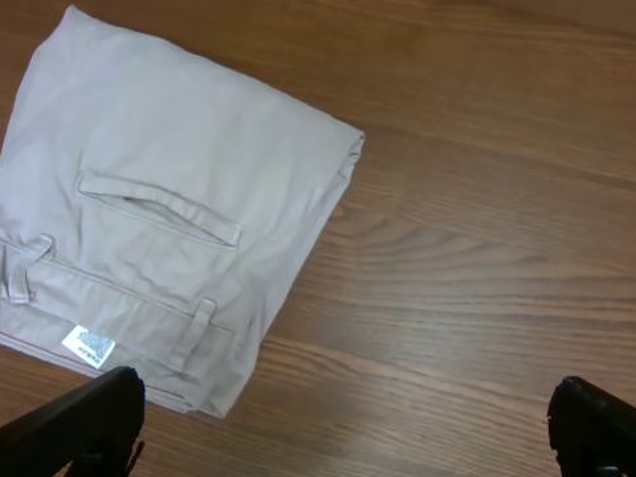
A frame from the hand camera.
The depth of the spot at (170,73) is 37 cm.
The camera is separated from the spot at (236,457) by 34 cm.
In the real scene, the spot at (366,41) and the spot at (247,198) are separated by 21 cm, point to point.
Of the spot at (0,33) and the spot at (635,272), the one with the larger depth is the spot at (0,33).
